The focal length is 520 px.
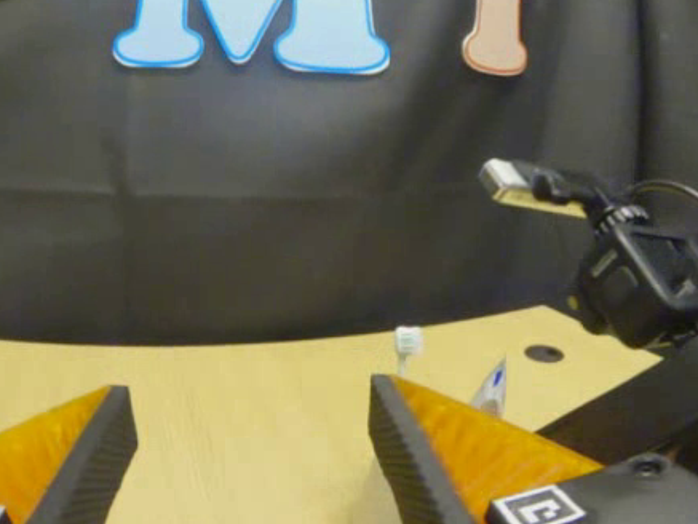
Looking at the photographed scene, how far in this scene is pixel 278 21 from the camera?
69.7cm

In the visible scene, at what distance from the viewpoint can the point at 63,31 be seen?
566 mm

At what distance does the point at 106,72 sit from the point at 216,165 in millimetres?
227

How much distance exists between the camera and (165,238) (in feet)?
2.378

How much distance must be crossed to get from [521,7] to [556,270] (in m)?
0.635

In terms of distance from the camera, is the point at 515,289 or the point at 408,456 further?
the point at 515,289

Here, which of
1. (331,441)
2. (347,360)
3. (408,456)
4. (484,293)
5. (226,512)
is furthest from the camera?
(484,293)

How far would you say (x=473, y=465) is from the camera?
0.105m

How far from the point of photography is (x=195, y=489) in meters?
0.416

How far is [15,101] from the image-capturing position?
56.9 cm

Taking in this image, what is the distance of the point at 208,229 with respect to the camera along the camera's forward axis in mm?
747

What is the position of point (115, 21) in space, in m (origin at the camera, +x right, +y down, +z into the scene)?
(-0.327, -0.382, 0.594)

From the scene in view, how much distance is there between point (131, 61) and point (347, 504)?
0.683m

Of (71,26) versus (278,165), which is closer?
(71,26)

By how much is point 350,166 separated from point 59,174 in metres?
0.452

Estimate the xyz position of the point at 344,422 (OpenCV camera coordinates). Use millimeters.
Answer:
(1, 211, 564)

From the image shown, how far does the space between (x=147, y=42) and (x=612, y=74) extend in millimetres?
942

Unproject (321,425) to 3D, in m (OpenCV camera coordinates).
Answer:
(-0.023, 0.211, 0.552)

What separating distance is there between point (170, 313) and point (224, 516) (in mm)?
448

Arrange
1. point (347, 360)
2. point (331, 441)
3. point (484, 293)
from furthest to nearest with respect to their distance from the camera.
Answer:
point (484, 293) > point (347, 360) > point (331, 441)

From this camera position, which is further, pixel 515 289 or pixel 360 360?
pixel 515 289

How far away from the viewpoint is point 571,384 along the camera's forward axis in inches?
26.54

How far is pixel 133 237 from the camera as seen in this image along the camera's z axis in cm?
70.4
